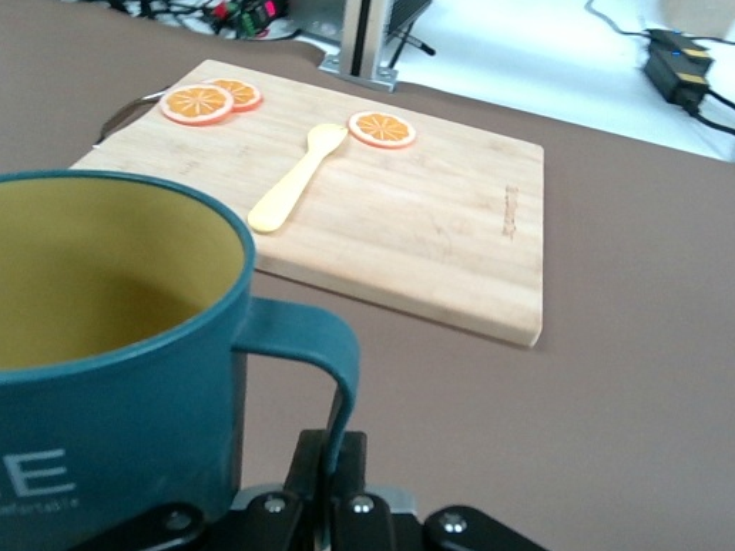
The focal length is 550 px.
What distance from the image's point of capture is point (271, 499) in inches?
4.75

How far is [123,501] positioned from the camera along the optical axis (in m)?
0.104

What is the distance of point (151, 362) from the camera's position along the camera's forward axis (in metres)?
0.093

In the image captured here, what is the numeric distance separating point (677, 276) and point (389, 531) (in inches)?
15.40

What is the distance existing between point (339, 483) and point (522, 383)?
214mm

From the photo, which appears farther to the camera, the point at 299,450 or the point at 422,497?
the point at 422,497

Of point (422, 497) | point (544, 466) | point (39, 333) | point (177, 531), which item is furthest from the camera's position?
point (544, 466)

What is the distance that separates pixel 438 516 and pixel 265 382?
0.193 metres

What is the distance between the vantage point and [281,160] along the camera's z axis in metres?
0.420

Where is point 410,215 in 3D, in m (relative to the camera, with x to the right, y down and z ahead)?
(0.031, -0.043, 0.395)

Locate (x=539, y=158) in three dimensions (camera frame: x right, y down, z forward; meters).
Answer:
(0.151, -0.103, 0.486)

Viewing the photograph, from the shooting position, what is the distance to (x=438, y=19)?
788 mm

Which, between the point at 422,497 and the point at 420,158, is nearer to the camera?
the point at 422,497

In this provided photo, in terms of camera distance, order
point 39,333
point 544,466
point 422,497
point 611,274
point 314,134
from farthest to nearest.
point 314,134 > point 611,274 > point 544,466 > point 422,497 > point 39,333

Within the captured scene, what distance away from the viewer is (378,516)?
4.53 inches

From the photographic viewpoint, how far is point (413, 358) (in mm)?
323

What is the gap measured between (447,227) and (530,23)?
0.601 m

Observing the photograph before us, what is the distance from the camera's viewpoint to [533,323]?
336mm

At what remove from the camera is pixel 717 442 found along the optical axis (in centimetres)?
31.4

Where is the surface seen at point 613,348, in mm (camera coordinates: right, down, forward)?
(158, 47, 355)

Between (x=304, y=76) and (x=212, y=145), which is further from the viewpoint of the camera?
(x=304, y=76)

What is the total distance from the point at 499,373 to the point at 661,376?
0.356 ft

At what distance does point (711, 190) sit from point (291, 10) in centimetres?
49.8
